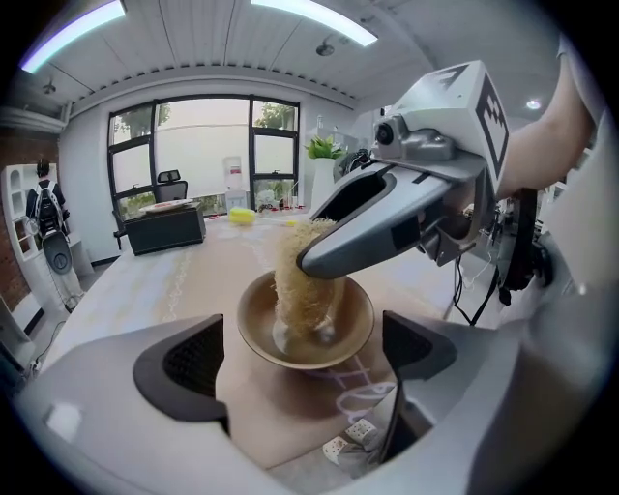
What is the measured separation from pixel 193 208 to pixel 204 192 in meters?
2.632

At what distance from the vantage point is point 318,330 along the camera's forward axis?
13.4 centimetres

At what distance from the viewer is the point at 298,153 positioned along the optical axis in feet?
8.799

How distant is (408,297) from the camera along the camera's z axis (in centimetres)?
18.6

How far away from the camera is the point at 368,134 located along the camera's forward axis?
9.782ft

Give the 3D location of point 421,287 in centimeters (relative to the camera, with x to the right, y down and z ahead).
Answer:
(19.6, 7.4, 20.4)

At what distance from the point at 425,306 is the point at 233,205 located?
2338 millimetres

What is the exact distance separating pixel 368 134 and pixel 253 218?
13.227 feet

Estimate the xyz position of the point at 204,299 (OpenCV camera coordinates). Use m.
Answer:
(-0.145, 0.079, 0.177)

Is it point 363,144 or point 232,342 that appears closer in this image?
point 232,342

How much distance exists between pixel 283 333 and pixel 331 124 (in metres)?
3.575

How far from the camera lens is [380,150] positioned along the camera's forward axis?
0.384 ft

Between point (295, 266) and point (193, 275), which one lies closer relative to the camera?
point (295, 266)

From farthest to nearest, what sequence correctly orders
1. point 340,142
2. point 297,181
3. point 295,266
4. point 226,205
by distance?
1. point 297,181
2. point 340,142
3. point 226,205
4. point 295,266

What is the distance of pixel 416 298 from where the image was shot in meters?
0.183

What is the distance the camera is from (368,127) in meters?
2.903

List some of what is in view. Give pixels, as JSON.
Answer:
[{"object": "untouched bowl", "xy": [252, 328]}]

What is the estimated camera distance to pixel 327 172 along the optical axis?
51.6 centimetres
